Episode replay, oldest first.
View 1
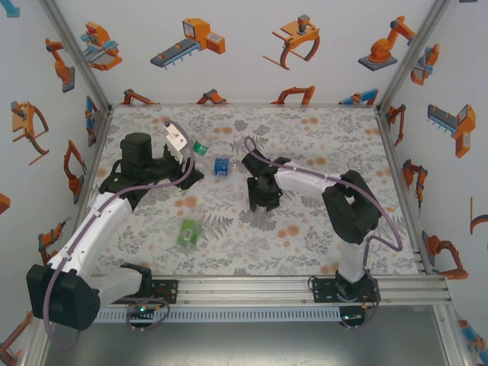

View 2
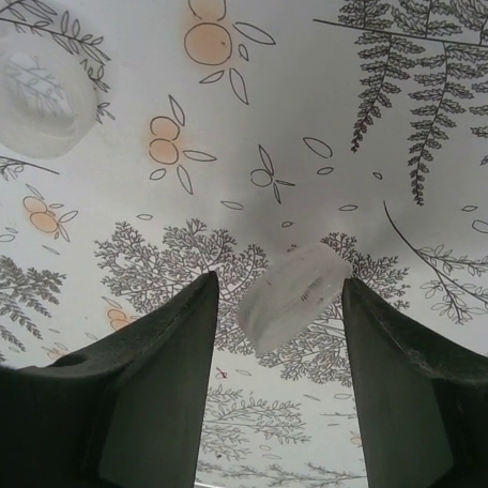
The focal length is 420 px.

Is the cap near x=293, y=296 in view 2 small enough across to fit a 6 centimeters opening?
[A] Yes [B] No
A

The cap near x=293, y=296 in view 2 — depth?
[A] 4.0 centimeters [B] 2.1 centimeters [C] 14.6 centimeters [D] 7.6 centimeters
C

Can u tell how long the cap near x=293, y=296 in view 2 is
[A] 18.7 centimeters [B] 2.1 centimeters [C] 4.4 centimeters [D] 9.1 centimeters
C

